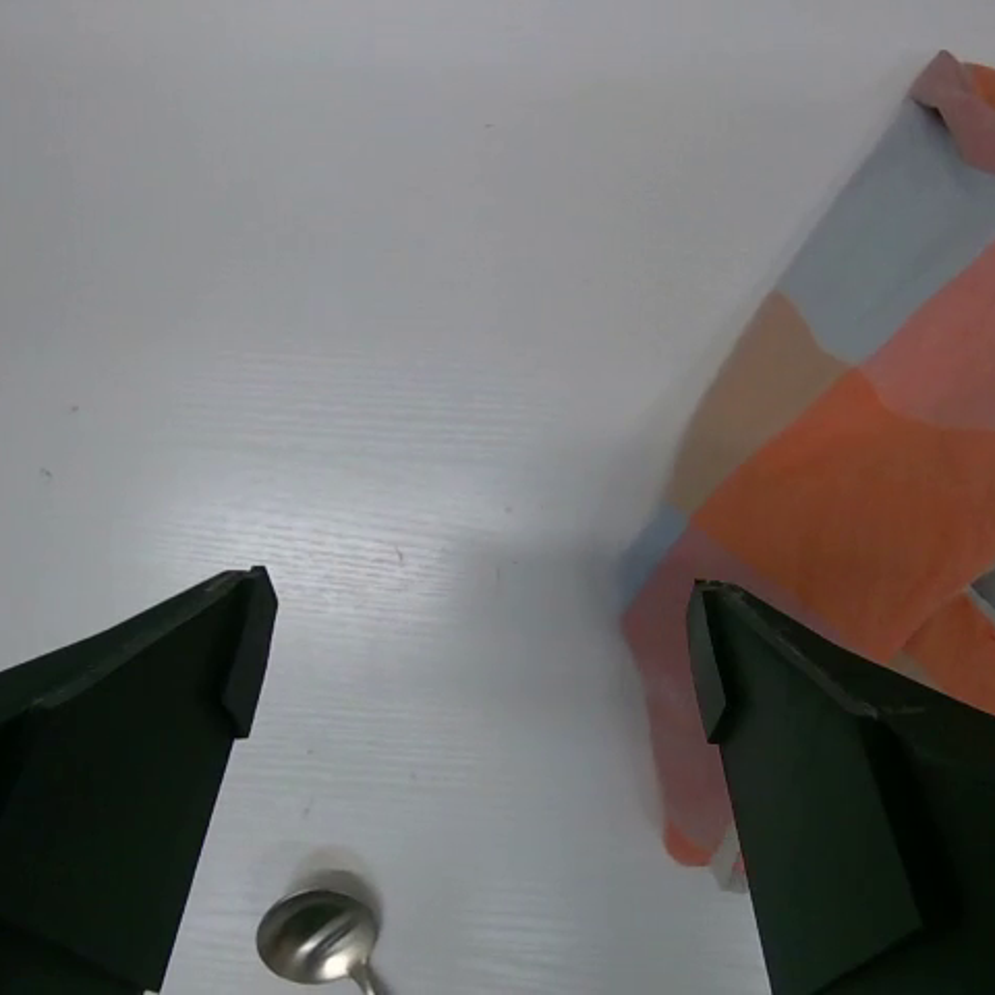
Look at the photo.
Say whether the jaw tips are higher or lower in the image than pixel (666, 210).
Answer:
In the image, the jaw tips appear lower than pixel (666, 210).
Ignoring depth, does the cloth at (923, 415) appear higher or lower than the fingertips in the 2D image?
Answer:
In the 2D image, the cloth at (923, 415) appears higher than the fingertips.
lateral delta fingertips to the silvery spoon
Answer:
Something like 74 mm left.
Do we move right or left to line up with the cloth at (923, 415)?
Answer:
Confirmed: right.
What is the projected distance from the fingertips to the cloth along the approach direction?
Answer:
Approximately 166 mm.
